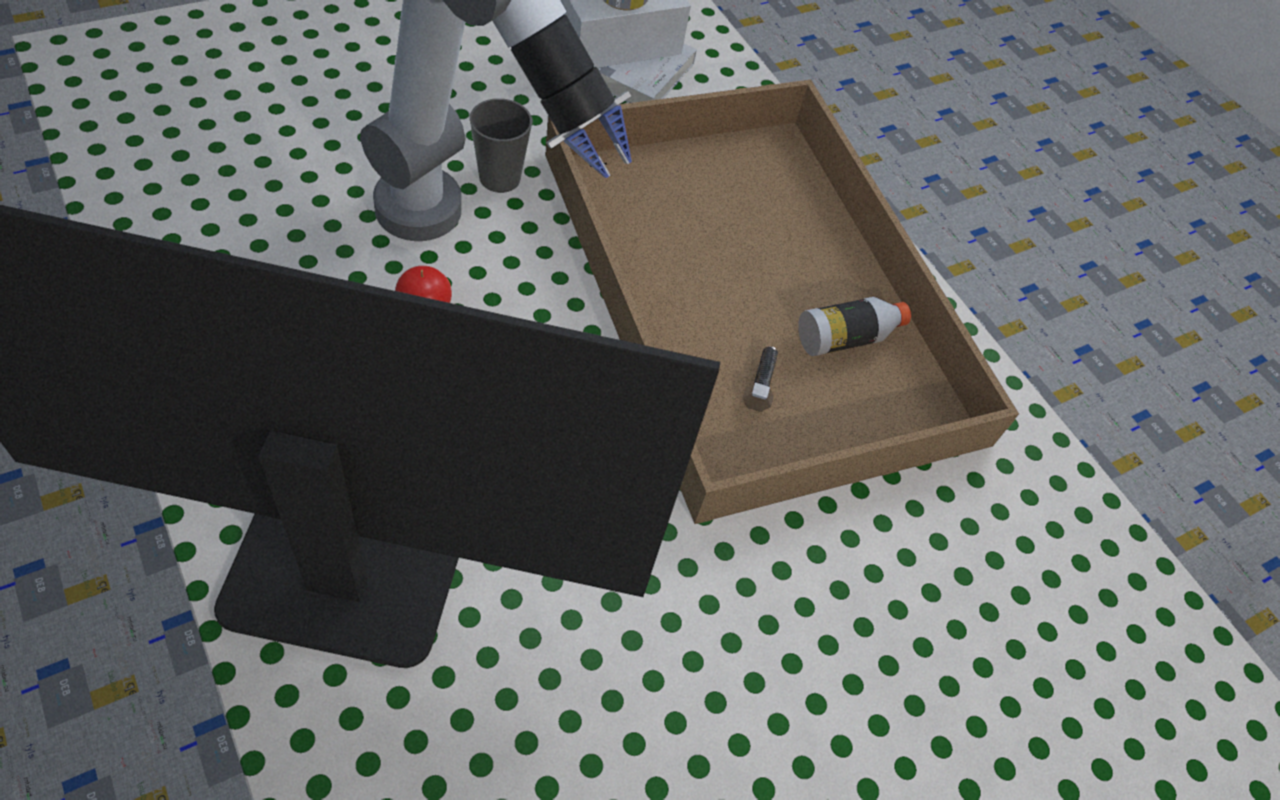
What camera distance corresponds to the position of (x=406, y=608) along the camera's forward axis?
1.034 metres

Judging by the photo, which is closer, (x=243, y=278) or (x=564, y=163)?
(x=243, y=278)

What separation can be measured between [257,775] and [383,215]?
682 millimetres

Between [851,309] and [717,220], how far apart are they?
9.76 inches

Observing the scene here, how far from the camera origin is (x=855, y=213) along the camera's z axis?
56.22 inches

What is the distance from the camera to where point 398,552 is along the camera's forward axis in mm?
1067

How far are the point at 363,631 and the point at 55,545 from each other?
1125 mm

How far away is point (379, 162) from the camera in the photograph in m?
1.236

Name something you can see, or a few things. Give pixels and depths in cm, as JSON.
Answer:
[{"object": "bolt", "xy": [761, 386], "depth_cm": 121.7}, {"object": "box", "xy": [629, 30], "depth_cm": 147.6}]

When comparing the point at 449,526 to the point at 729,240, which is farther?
the point at 729,240

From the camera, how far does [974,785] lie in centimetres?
101.9

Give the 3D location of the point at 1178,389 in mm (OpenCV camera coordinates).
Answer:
(1261, -25, 2380)

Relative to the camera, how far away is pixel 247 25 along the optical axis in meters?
1.506

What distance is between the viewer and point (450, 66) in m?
1.104

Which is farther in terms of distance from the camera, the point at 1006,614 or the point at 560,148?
the point at 560,148

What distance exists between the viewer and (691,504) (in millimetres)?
1136

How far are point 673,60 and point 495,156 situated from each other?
0.384 m

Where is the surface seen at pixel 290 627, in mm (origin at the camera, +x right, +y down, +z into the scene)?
(-347, 226, 1008)
